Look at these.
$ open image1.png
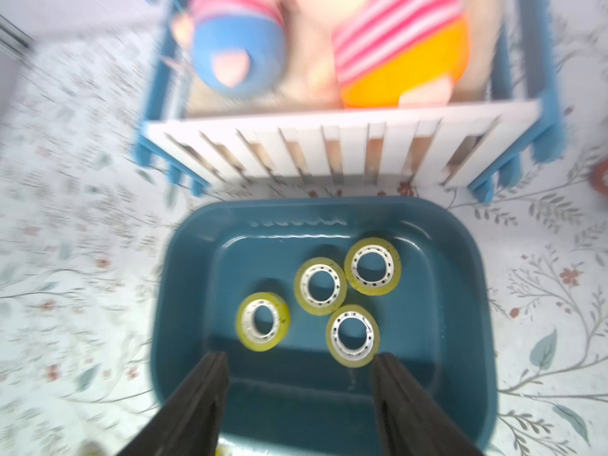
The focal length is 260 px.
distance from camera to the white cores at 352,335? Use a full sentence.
Relative to the camera, the white cores at 352,335 sit at a depth of 23.7 centimetres.

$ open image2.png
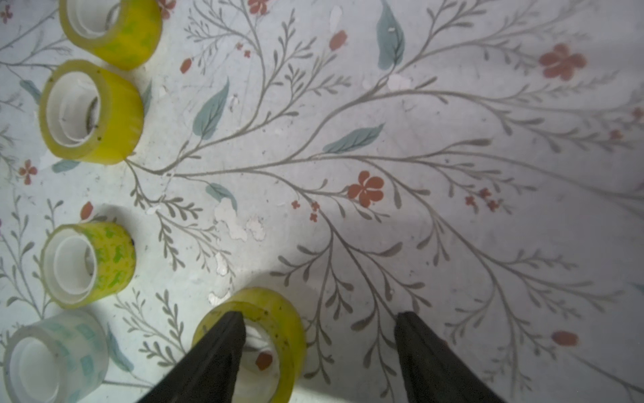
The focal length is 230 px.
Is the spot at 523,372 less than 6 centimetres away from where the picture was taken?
No.

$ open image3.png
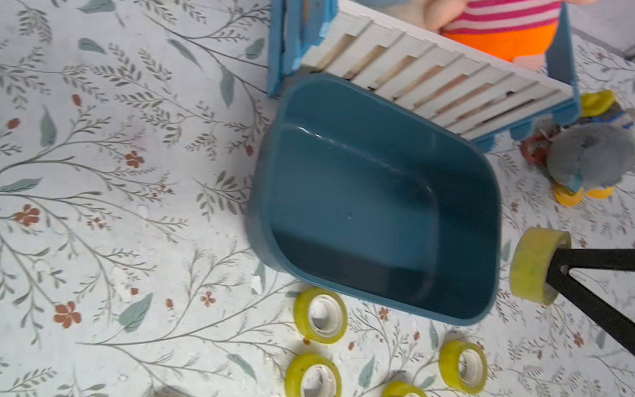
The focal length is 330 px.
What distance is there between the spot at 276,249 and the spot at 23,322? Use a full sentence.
The straight-line distance between the spot at 276,249 and the spot at 23,322 is 19.0 centimetres.

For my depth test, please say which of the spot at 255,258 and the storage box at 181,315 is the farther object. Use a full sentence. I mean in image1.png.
Ranking the spot at 255,258 and the storage box at 181,315 by depth, the farther comes out as the spot at 255,258.

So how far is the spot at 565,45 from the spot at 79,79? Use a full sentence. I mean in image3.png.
The distance from the spot at 565,45 to the spot at 79,79 is 48.7 centimetres.

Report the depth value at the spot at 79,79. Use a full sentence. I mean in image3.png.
The scene depth at the spot at 79,79 is 24.3 centimetres.

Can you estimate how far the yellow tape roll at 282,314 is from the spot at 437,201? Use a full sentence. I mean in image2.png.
The actual distance between the spot at 437,201 and the yellow tape roll at 282,314 is close to 8.3 centimetres.

